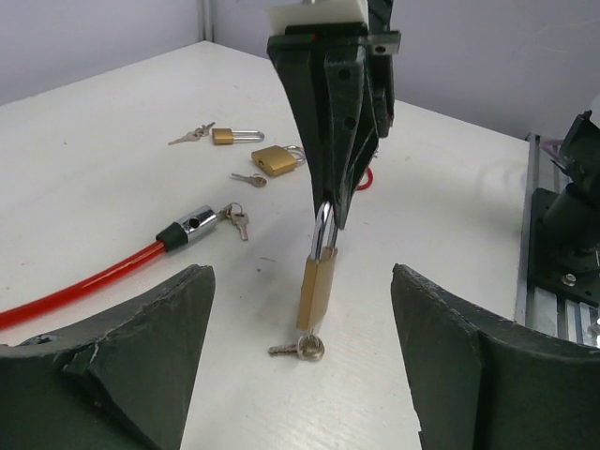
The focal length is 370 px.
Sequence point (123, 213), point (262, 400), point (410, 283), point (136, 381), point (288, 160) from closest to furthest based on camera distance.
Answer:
point (136, 381)
point (410, 283)
point (262, 400)
point (123, 213)
point (288, 160)

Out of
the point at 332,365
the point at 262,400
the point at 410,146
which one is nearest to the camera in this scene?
the point at 262,400

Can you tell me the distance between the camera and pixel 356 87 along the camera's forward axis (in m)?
0.213

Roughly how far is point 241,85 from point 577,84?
1.867ft

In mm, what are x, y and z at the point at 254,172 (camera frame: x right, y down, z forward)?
(-58, -71, 468)

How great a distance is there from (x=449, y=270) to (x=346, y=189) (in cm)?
17.9

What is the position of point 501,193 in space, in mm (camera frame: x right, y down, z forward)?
(275, -48, 500)

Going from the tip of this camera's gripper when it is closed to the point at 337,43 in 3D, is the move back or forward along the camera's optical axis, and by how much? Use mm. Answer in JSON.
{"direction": "forward", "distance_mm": 58}

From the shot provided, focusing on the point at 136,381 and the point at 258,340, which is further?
the point at 258,340

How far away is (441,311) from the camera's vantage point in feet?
0.313

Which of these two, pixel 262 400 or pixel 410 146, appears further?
pixel 410 146

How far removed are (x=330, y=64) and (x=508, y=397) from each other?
0.618 ft

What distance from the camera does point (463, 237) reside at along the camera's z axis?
1.388 feet

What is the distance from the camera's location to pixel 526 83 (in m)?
0.633

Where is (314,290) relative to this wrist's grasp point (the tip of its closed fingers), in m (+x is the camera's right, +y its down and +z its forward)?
(0.010, 0.025, 0.109)

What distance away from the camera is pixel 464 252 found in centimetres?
40.4

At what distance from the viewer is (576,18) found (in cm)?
56.1

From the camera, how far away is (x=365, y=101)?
24.2 cm

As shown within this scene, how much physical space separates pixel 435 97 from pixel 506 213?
335mm

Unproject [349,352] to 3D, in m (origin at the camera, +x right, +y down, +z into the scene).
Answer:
(0.040, 0.101, 0.300)

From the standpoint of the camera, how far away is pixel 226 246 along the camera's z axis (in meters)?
0.371

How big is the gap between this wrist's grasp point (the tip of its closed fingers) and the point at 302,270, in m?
0.210

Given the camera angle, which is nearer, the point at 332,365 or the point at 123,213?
the point at 332,365

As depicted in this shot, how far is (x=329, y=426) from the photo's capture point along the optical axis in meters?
0.256

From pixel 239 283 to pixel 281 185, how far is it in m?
0.161

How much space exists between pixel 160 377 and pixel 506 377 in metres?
0.083

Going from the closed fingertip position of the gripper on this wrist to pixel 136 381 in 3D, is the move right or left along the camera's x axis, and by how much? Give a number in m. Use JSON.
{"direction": "left", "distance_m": 0.038}
